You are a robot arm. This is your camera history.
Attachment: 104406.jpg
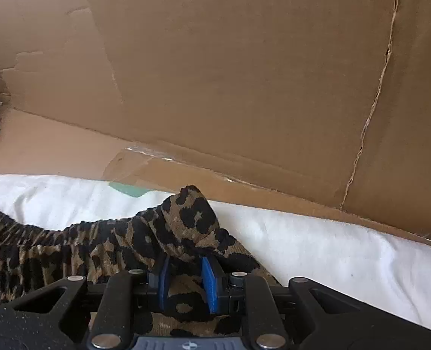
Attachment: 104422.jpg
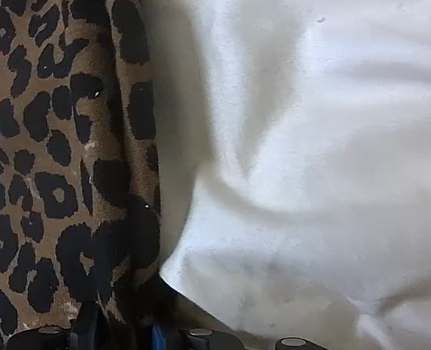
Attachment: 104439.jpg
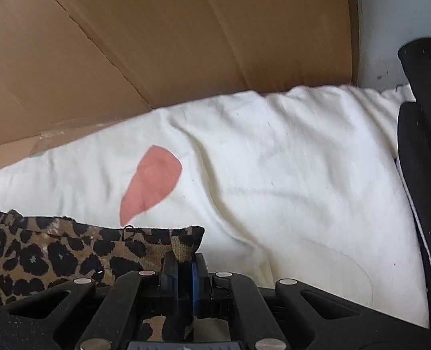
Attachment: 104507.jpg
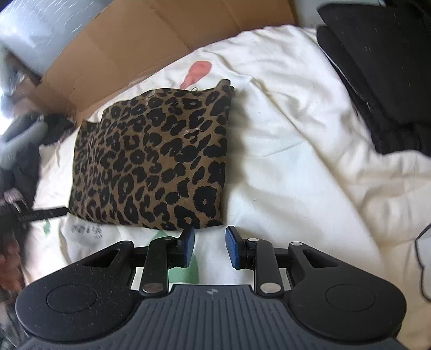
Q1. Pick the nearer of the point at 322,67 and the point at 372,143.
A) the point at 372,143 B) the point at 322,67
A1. A

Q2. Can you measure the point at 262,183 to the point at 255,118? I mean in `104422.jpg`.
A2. 2.2 centimeters.

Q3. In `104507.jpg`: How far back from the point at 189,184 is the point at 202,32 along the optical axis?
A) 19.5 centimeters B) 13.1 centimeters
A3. B

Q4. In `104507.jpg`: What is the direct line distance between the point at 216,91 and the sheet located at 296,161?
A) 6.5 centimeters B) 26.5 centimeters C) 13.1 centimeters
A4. C

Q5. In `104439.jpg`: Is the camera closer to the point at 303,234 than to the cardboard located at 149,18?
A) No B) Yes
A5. B

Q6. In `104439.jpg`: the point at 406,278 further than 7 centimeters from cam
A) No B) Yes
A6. B

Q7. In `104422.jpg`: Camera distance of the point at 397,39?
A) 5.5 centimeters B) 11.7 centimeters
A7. B

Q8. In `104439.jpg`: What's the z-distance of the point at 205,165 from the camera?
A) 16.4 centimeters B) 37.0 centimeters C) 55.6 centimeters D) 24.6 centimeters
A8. D

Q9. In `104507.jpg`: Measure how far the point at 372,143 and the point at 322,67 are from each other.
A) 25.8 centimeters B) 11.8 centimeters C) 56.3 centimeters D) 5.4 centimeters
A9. B

